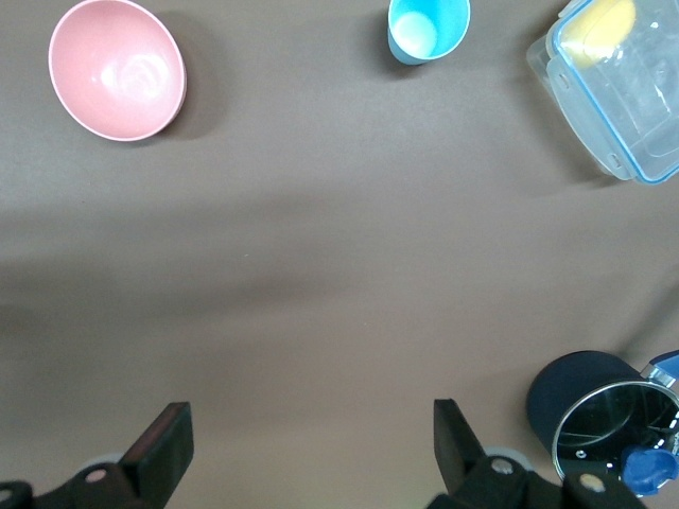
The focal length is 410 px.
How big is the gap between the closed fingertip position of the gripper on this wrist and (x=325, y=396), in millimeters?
427

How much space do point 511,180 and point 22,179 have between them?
591 millimetres

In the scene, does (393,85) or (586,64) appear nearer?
(586,64)

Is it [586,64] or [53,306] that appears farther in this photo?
[53,306]

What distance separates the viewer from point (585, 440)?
555 mm

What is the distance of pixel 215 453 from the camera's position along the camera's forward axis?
590mm

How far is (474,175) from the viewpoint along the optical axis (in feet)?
1.626

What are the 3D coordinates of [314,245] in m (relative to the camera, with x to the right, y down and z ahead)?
(-0.034, -0.013, 0.514)

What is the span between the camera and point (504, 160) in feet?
1.613

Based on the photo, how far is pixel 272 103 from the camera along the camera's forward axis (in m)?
0.472

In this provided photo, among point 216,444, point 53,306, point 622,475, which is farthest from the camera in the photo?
point 216,444

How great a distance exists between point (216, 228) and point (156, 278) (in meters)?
0.105

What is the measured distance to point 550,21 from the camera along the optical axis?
0.455 meters

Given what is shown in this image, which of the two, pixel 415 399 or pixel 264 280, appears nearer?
pixel 264 280

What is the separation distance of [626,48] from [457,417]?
45.4 centimetres

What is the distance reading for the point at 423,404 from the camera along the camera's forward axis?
0.574 m

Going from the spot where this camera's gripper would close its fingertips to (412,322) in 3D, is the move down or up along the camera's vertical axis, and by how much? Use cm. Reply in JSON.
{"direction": "down", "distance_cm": 2.8}

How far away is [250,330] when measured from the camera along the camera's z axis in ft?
1.779

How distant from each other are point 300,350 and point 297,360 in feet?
0.049

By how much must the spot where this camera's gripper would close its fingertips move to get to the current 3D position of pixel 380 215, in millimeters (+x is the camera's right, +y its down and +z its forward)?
(58, -109, 343)

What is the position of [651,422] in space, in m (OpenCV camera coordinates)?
(0.404, 0.217, 0.530)

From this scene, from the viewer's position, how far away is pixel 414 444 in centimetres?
59.2

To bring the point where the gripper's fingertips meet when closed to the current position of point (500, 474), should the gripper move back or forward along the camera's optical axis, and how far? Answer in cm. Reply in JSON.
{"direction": "back", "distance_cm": 6.4}

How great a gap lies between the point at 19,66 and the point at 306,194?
0.351 meters

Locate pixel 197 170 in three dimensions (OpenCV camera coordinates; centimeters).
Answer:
(-17.2, -10.3, 49.0)

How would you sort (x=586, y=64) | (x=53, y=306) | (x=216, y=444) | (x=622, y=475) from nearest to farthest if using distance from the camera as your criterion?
(x=586, y=64) → (x=622, y=475) → (x=53, y=306) → (x=216, y=444)

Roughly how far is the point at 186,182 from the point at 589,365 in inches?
21.89
